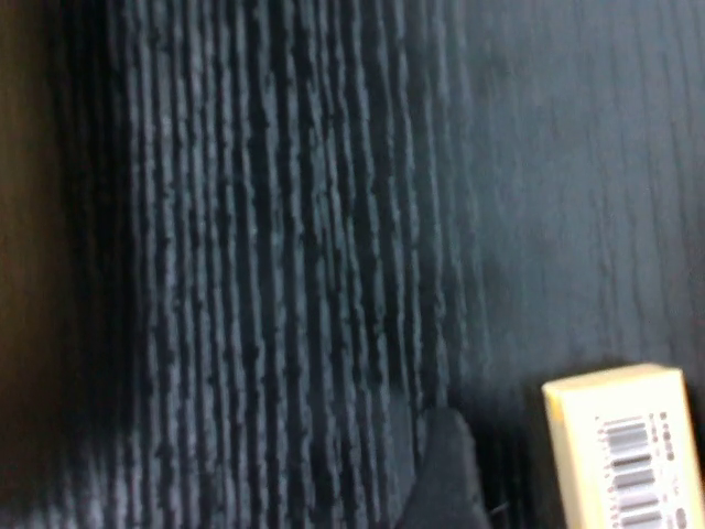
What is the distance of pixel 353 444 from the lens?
12.5cm

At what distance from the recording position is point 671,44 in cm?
13.0

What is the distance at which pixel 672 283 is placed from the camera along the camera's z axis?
0.13 m

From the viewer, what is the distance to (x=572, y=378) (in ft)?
0.42

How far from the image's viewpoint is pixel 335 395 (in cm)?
12.4

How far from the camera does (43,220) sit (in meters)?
0.12

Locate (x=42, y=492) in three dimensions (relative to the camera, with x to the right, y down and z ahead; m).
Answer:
(-0.054, 0.039, 0.120)

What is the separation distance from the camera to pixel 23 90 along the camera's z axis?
0.389 ft

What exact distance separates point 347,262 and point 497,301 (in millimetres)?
30

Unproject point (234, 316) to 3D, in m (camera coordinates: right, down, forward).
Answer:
(-0.020, 0.008, 0.123)

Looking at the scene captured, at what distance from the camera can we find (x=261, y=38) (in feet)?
0.40

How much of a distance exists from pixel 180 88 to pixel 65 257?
37 mm

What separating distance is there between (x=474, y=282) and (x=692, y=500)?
54 mm

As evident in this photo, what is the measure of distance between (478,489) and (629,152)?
7.9cm

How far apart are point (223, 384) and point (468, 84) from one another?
0.239 ft

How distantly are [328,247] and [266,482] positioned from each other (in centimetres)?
4.5

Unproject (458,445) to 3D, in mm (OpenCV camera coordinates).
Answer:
(17, 25, 96)

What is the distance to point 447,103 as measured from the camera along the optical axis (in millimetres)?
126
